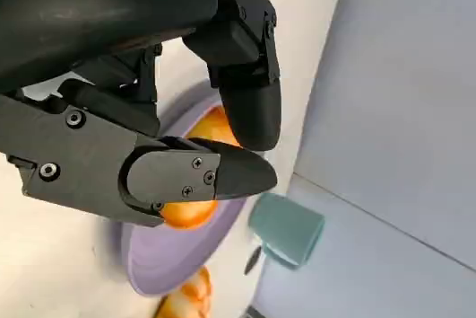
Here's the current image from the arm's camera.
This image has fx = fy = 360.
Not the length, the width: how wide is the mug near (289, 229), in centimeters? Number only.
10.0

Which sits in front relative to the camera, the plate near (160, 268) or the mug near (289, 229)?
plate

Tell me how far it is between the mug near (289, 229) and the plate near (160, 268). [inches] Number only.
8.9

